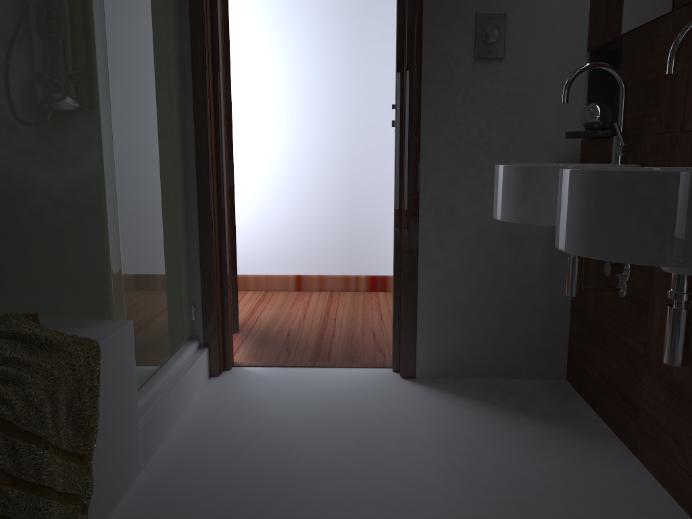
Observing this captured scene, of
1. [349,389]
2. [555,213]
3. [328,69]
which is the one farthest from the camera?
[328,69]

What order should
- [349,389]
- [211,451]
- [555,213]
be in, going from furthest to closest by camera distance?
[349,389] → [211,451] → [555,213]

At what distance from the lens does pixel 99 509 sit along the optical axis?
1441 mm

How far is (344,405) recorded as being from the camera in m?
2.18

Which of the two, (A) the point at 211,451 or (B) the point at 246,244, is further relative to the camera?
(B) the point at 246,244

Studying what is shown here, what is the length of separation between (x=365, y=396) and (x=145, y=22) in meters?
1.50

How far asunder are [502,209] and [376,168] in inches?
84.3

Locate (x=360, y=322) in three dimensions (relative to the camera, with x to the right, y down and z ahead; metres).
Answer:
(0.08, 0.34, 3.26)

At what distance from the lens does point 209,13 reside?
2285 mm

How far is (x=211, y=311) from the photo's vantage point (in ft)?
7.94

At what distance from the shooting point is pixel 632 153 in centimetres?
183

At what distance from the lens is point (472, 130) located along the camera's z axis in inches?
89.3

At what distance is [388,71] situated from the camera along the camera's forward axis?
12.4ft

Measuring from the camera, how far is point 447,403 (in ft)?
7.22

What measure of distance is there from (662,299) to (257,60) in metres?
2.91

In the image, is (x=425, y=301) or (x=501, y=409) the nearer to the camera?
(x=501, y=409)

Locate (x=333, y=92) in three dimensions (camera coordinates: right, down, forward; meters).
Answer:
(-0.08, -1.06, 3.80)

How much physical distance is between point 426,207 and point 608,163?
70cm

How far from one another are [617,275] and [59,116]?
1.67 metres

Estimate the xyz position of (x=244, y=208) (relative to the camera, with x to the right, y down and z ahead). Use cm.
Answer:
(-66, -34, 394)

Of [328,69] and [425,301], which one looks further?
[328,69]

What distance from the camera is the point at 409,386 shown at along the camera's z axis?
236 centimetres

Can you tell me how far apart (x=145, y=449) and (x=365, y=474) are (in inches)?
25.3
